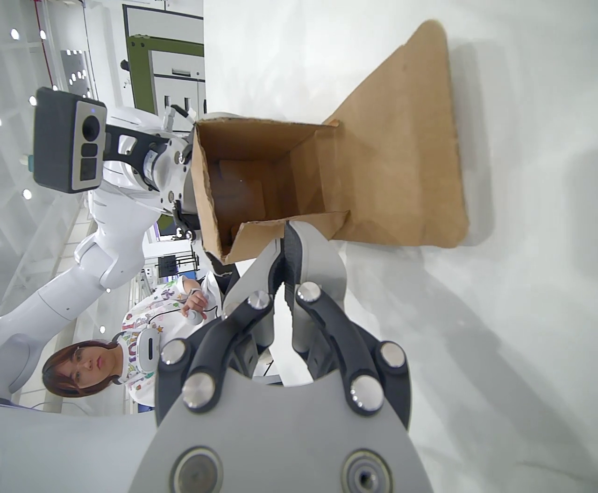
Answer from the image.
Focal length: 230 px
Camera-wise, the spot at 83,12 or the spot at 460,151, which is closer?

spot at 460,151

Tell me the distance between the camera and the spot at 363,163. Answer in centimeters. A rough figure will do.

12

is the spot at 149,423 further away than 22 cm from cam
Return a boolean.

true

Straight-line distance, the spot at 73,219 to the spot at 363,163? Answer in centimeters. A rough figure will do.

758

The spot at 73,219 or the spot at 211,19: which one is nearer the camera?

spot at 211,19

